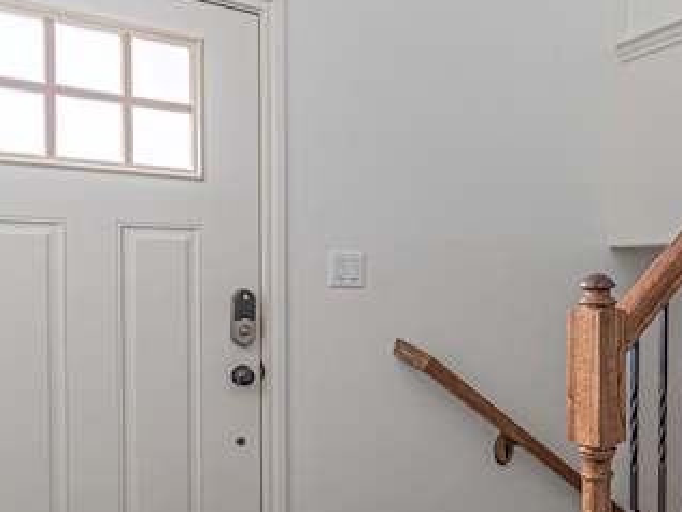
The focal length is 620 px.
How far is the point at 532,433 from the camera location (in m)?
2.37

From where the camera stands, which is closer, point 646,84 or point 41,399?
point 41,399

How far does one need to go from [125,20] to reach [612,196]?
1.97 metres

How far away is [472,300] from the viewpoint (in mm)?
2257

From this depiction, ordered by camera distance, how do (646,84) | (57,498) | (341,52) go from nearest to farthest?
(57,498) → (341,52) → (646,84)

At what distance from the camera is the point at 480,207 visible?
2.29 m

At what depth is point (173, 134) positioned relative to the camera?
73.2 inches

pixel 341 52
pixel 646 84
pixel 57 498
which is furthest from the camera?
pixel 646 84

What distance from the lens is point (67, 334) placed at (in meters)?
1.74

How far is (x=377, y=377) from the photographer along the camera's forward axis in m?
2.06

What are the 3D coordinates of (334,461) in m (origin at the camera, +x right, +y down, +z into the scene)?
(-0.01, 0.65, 1.98)

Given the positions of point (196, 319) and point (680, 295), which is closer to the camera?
point (196, 319)

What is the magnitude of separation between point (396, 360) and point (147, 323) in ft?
2.55

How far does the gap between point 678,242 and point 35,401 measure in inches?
61.4

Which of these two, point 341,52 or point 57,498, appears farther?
point 341,52

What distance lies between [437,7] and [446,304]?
3.50 ft

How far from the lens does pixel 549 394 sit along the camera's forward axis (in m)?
2.42

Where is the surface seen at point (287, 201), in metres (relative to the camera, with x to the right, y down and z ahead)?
(-0.14, -0.16, 1.95)

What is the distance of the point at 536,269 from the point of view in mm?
2415

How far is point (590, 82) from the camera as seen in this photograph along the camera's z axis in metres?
2.58

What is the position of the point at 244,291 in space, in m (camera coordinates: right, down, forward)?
(-0.26, 0.11, 1.90)

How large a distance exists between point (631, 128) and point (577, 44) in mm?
430

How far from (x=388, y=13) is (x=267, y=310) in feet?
3.53
